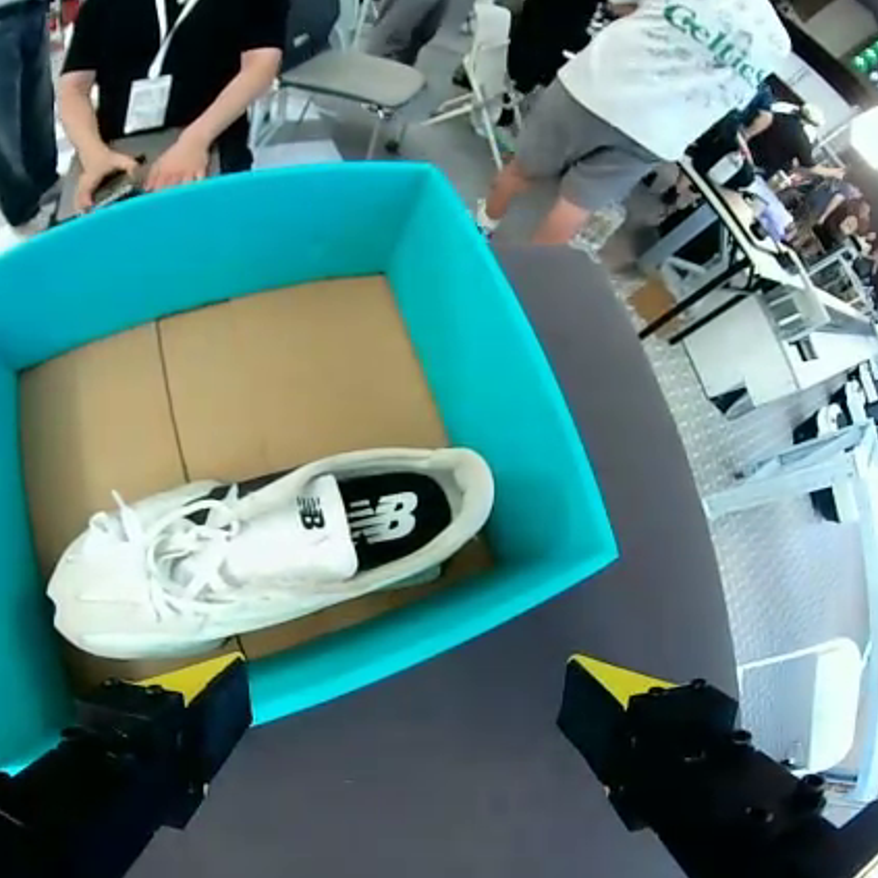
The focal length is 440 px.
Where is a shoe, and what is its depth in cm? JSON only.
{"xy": [204, 563], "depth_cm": 20.7}
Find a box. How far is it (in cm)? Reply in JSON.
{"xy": [191, 248], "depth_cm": 24.4}
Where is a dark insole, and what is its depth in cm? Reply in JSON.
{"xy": [399, 511], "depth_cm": 28.8}
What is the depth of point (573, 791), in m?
0.341
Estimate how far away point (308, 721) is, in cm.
29.1
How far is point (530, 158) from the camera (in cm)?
101.1
